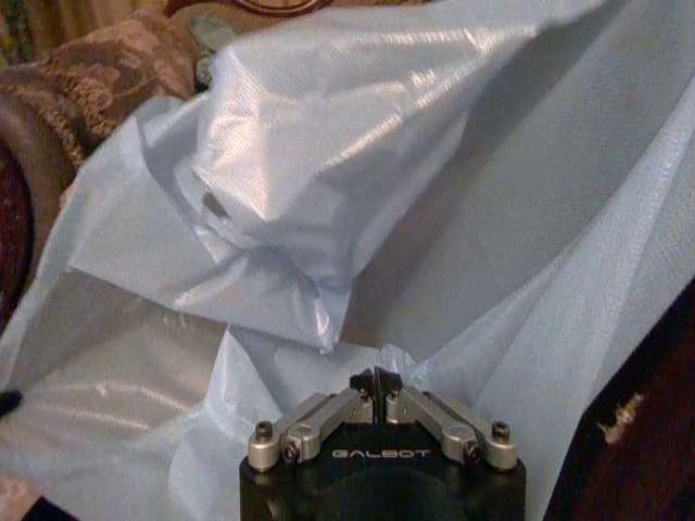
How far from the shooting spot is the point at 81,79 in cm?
86.0

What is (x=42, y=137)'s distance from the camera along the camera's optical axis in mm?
838

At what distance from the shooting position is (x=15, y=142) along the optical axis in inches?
32.25

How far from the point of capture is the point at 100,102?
0.86 meters

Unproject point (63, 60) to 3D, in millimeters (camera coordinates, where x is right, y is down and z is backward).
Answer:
(-707, -383, -855)

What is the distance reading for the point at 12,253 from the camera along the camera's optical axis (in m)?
0.90

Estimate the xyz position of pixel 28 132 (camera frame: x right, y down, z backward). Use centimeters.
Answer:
(-76.0, -24.0, -82.2)

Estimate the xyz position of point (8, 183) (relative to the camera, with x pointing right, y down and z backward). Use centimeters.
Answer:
(-82.3, -15.2, -83.8)

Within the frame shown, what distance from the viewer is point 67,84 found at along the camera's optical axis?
855mm

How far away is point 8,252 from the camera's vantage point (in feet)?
2.95

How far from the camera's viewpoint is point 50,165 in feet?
2.79

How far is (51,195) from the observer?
2.822 feet
